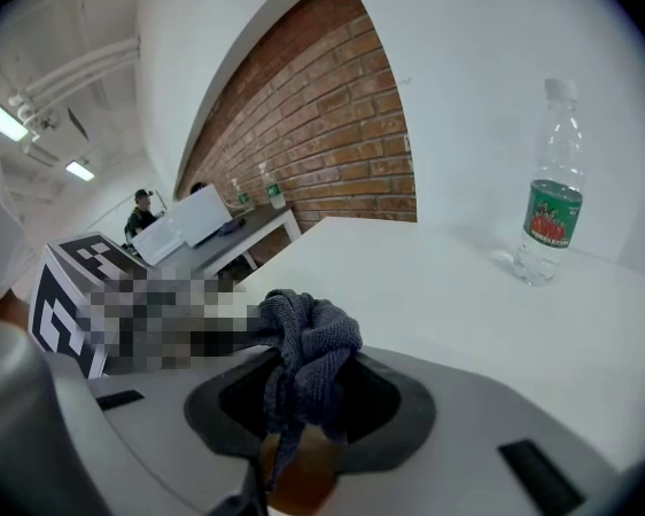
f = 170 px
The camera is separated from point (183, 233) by 73 cm.
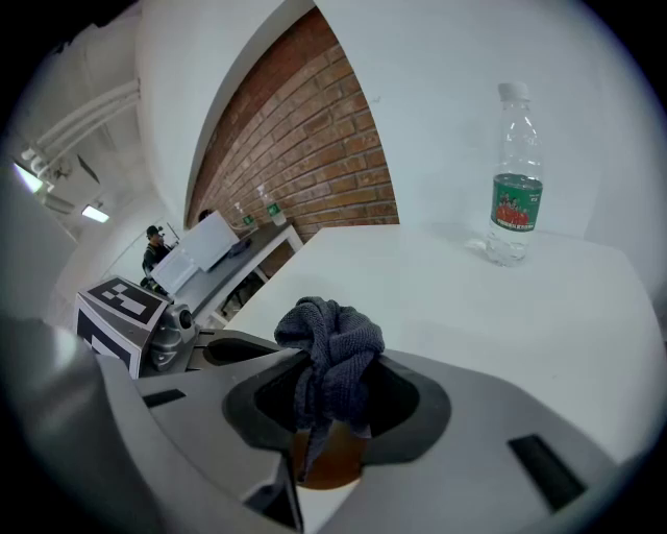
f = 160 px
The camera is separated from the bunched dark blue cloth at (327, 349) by 9 cm.
